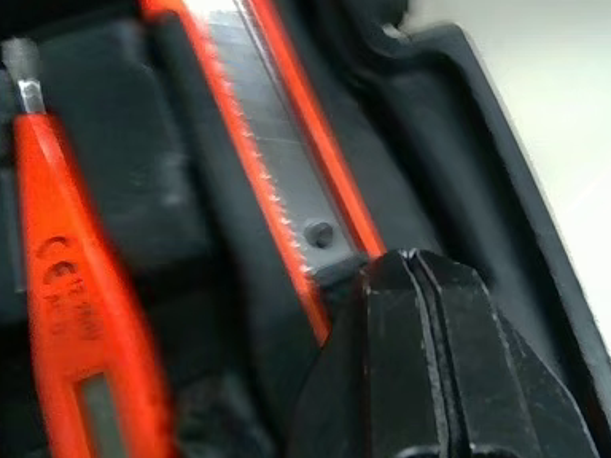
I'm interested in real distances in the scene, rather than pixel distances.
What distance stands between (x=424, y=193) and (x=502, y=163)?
0.56 inches

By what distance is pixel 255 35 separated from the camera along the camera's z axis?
0.404 feet

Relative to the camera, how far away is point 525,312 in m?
0.097

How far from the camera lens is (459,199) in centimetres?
10.5

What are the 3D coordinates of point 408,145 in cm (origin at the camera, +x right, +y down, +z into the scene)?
(1.8, -1.5, 11.2)

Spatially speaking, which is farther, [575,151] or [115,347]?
[575,151]

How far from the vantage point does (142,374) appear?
0.321 feet

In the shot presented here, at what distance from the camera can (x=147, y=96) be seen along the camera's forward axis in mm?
118

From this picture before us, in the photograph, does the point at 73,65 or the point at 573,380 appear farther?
the point at 73,65

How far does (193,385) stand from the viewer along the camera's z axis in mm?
102

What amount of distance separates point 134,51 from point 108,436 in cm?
6.9

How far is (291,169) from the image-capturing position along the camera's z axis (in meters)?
0.113

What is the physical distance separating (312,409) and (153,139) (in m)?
0.065

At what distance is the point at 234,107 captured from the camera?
116mm

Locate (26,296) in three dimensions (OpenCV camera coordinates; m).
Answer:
(-0.046, 0.011, 0.107)

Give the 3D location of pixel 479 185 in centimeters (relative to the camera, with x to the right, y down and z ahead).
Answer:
(2.9, -0.7, 10.5)

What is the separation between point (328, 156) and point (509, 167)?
3.1 centimetres

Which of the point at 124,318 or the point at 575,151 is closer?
the point at 124,318

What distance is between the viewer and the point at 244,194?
109 millimetres

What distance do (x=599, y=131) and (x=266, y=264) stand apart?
0.252 ft

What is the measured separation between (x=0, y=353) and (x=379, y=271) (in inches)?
2.56
